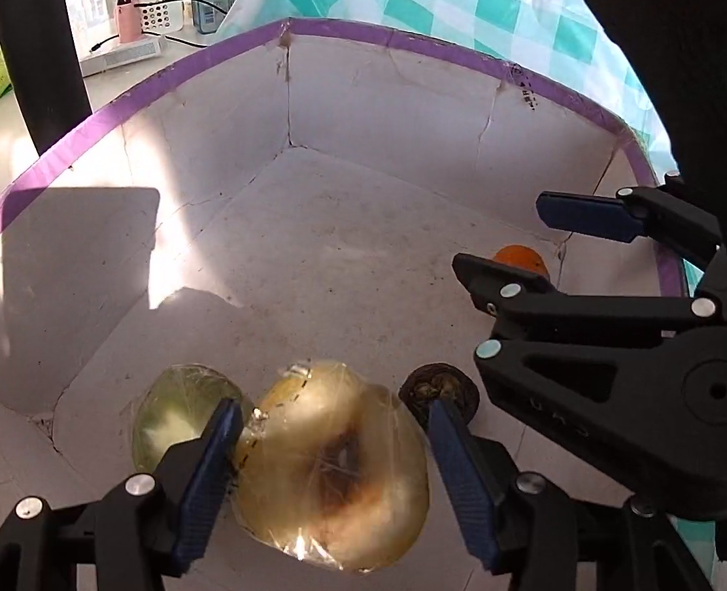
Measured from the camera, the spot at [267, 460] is 89 millimetres away.
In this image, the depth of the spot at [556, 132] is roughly 229 millimetres.
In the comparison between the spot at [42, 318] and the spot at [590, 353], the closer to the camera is the spot at [590, 353].
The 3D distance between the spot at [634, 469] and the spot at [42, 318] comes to 242 millimetres.
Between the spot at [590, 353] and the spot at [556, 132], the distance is 203 millimetres.
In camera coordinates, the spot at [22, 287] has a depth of 141 millimetres.
